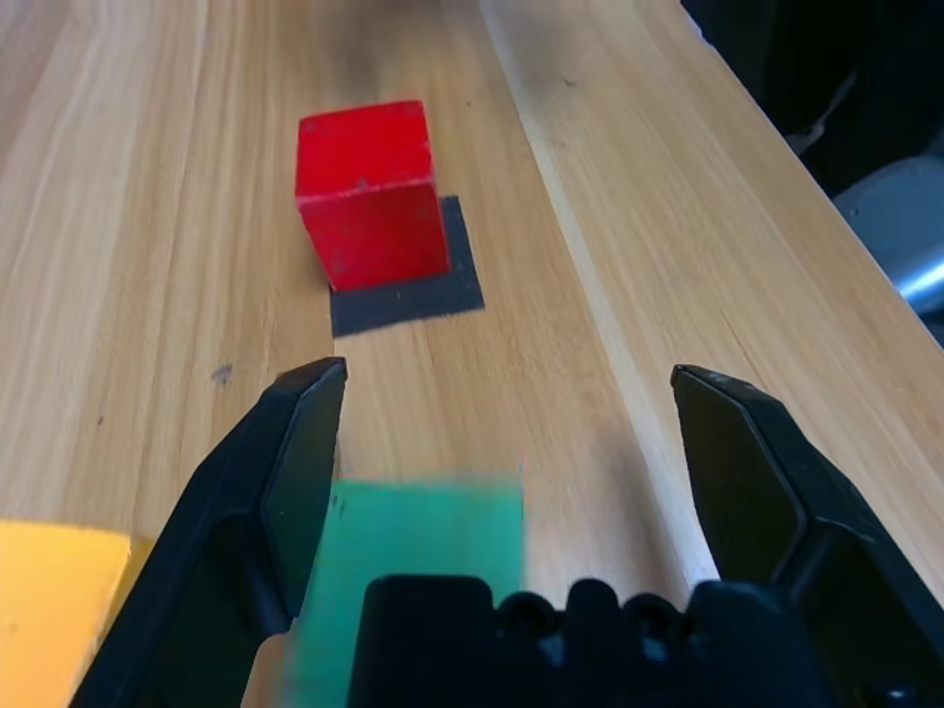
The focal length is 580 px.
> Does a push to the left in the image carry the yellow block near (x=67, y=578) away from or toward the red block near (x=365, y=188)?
away from
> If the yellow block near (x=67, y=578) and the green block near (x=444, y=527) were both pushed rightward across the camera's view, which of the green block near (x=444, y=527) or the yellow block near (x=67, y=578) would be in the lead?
the green block
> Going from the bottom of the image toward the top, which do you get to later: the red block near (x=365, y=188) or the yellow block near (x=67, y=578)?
the red block
